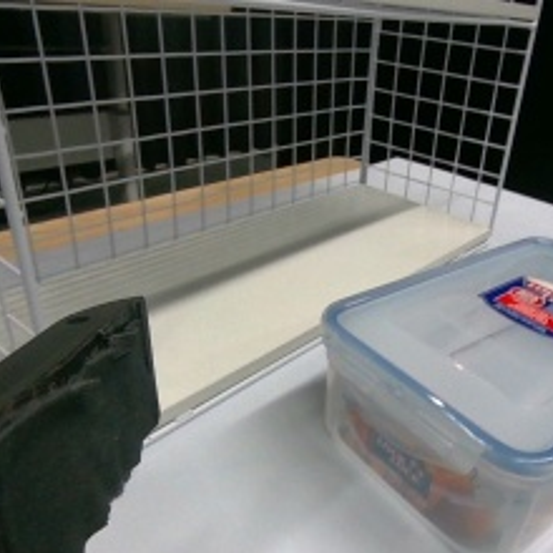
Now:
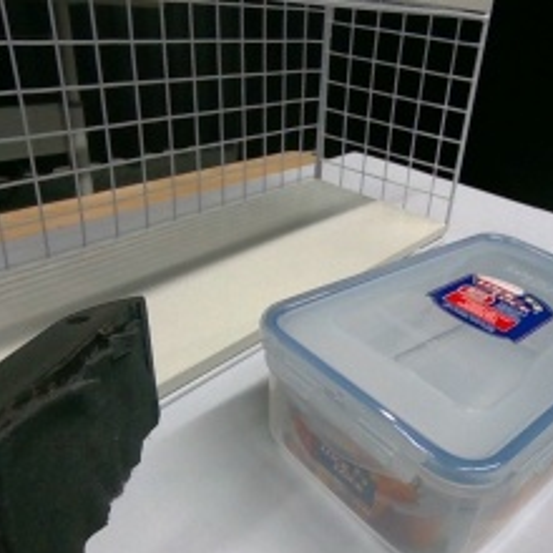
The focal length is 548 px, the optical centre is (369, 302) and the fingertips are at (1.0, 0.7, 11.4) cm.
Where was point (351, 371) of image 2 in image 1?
[410, 367]
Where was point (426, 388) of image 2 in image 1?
[481, 384]
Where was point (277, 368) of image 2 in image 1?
[337, 363]
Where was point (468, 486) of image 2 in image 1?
[525, 477]
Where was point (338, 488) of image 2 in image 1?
[393, 480]
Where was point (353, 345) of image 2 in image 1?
[410, 342]
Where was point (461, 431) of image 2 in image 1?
[517, 425]
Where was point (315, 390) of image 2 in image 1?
[375, 384]
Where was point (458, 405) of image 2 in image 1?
[514, 402]
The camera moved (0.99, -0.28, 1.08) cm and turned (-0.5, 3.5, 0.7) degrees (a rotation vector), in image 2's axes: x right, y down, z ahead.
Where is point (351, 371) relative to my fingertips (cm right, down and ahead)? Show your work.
Same point in image 1: (410, 367)
Lens distortion: small
Corrected for the turn = (410, 367) rotated by (0.5, -3.5, -0.7) degrees = (377, 362)
Disparity in x = 377 - 351 = 26 px
Pixels from centre = 377 - 369 = 8 px
Depth = (focal length · move right - pixels from centre · move ahead) / disparity = (548 · 0.99 - 8 · 1.08) / 26 = (542.52 - 8.64) / 26 = 533.88 / 26 = 20.5 cm
Right of the camera = (x - centre x) · depth / focal length = (351 - 369) · 20.5 / 548 = -0.7 cm
Down from the camera = (y - centre y) · depth / focal length = (371 - 302) · 20.5 / 548 = 2.6 cm
From the fingertips = (right, down, depth) - fingertips = (-0.7, 2.6, 20.5) - (1.0, 0.7, 11.4) = (-1.7, 1.9, 9.1) cm
Between the fingers? no
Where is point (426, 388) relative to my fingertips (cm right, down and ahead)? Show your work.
Same point in image 1: (481, 384)
Lens distortion: small
Corrected for the turn = (481, 384) rotated by (0.5, -3.5, -0.7) degrees = (447, 377)
Disparity in x = 447 - 426 = 21 px
Pixels from centre = 447 - 369 = 78 px
Depth = (focal length · move right - pixels from centre · move ahead) / disparity = (548 · 0.99 - 78 · 1.08) / 21 = (542.52 - 84.24) / 21 = 458.28 / 21 = 21.8 cm
Right of the camera = (x - centre x) · depth / focal length = (426 - 369) · 21.8 / 548 = 2.3 cm
Down from the camera = (y - centre y) · depth / focal length = (388 - 302) · 21.8 / 548 = 3.4 cm
From the fingertips = (right, down, depth) - fingertips = (2.3, 3.4, 21.8) - (1.0, 0.7, 11.4) = (1.3, 2.7, 10.4) cm
Between the fingers? no
